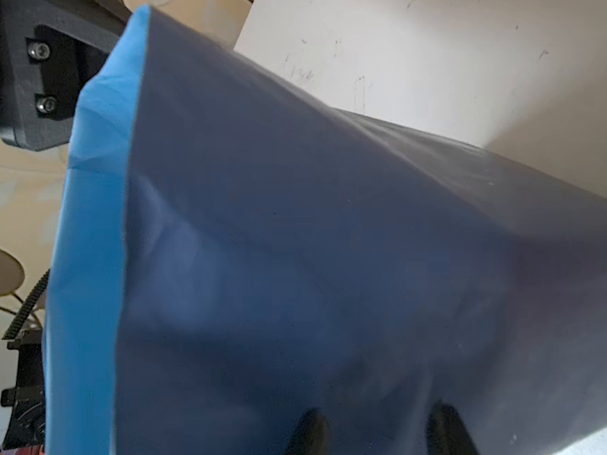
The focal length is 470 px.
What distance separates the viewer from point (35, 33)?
0.213 m

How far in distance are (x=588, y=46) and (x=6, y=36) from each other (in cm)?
28.0

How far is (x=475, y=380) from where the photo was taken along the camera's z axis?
109 millimetres

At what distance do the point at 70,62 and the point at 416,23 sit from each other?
0.747 feet

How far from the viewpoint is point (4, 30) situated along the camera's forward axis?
21.9 centimetres

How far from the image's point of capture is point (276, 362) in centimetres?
8.6

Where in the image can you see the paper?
[344,269]

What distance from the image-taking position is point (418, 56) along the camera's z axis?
12.63 inches

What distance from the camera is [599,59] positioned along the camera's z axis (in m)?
0.215

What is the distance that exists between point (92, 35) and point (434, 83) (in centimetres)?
20.4

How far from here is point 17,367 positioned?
466 millimetres

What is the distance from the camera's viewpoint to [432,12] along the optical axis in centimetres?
31.4

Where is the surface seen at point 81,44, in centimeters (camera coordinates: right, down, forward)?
(-10.1, -8.0, 22.4)

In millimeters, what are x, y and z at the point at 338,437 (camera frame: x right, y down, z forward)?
(8, 37, 94)
